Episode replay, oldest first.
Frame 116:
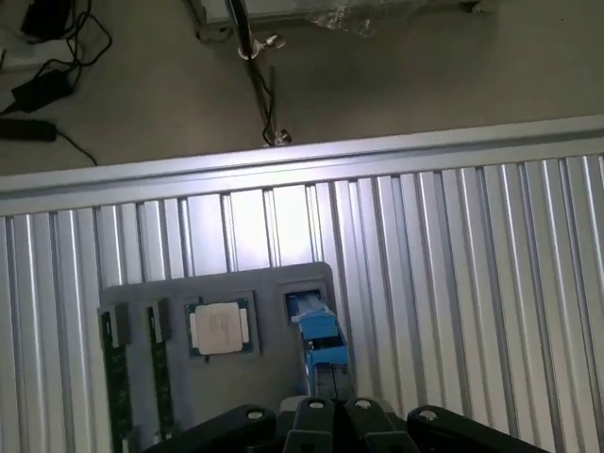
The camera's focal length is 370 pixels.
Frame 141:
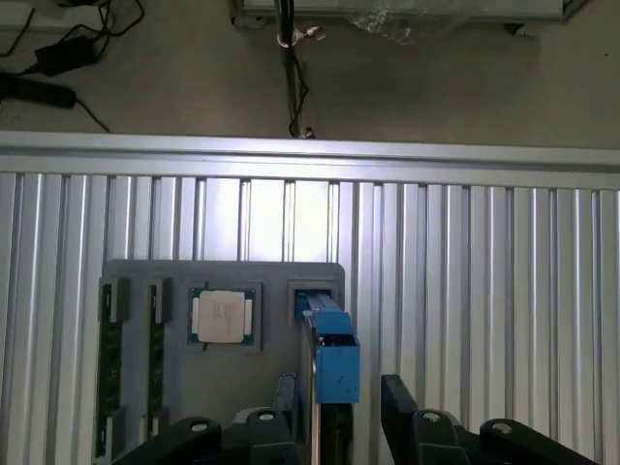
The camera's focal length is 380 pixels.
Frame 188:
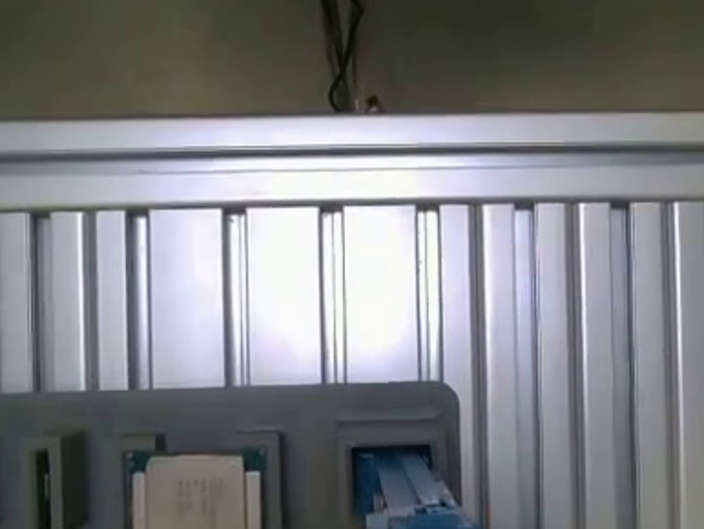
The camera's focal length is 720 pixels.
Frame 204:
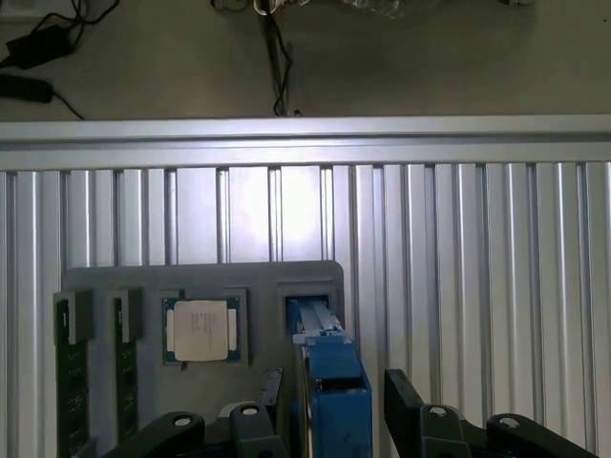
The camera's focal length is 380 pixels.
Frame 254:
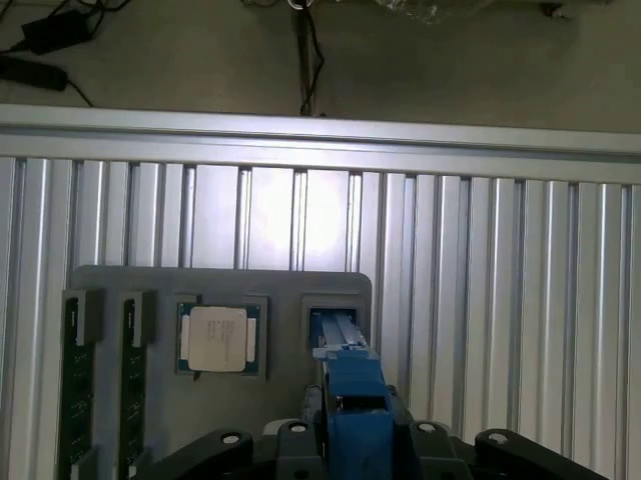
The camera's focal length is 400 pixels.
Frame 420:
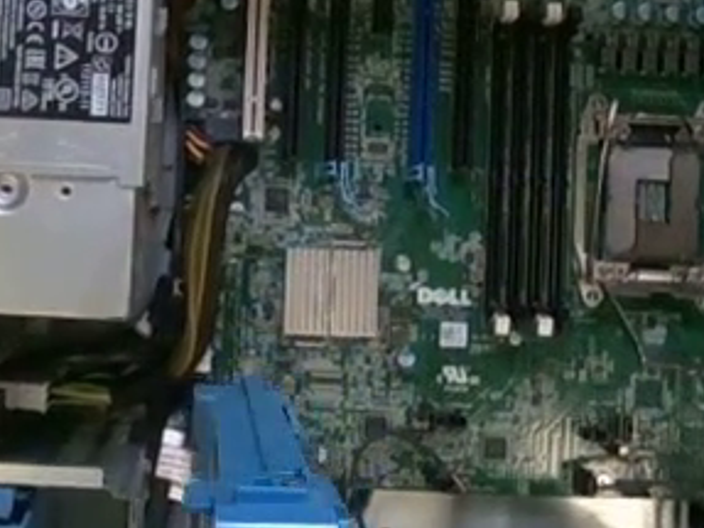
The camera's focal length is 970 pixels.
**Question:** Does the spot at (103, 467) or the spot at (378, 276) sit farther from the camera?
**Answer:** The spot at (378, 276)

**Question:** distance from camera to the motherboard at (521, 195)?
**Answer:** 48.6 centimetres

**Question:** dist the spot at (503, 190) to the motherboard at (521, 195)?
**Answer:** 0.9 centimetres

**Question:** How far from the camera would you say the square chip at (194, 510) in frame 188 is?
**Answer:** 26.1 centimetres

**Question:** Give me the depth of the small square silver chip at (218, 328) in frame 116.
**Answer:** 31.0 centimetres

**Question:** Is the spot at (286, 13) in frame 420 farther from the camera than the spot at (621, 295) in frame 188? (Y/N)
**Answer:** Y

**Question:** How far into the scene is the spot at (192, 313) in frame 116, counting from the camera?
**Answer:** 31.4 centimetres

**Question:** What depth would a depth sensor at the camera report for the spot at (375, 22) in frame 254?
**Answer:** 113.2 centimetres

